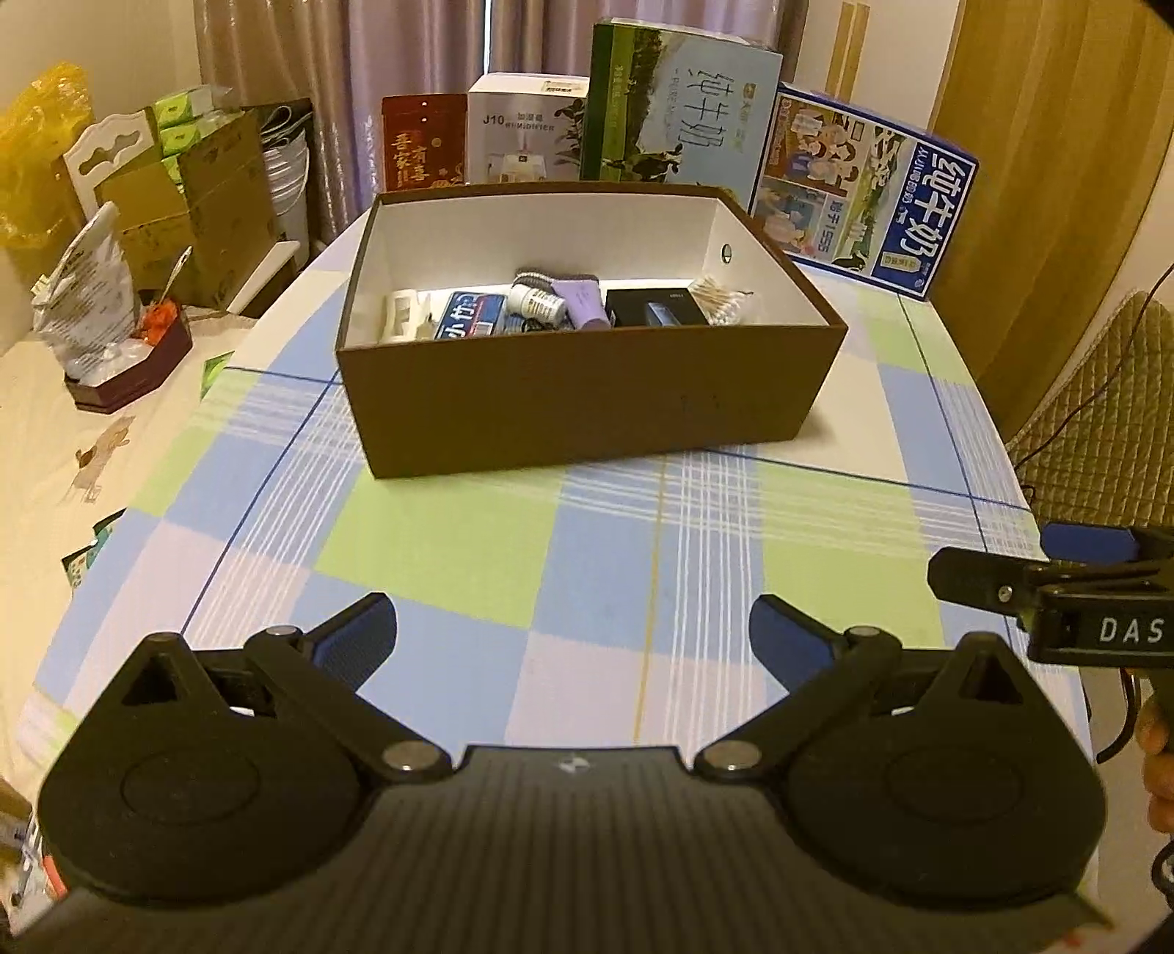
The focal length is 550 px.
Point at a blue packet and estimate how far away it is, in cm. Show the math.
Pixel: (470, 321)
Opposite edges: (442, 315), (500, 315)
Size in the image = 500 − 442 = 58 px
Actual size ≈ 5.1 cm
Distance from the camera = focal length × actual size ÷ size in the image = 550 × 5.1 ÷ 58 = 48.4 cm
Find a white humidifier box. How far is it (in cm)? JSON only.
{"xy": [525, 133], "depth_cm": 53.9}
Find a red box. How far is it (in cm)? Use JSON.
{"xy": [424, 147], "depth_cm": 56.6}
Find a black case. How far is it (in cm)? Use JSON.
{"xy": [654, 312], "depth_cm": 46.0}
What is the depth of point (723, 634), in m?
0.326
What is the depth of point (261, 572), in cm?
32.5
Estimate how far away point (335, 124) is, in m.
1.267
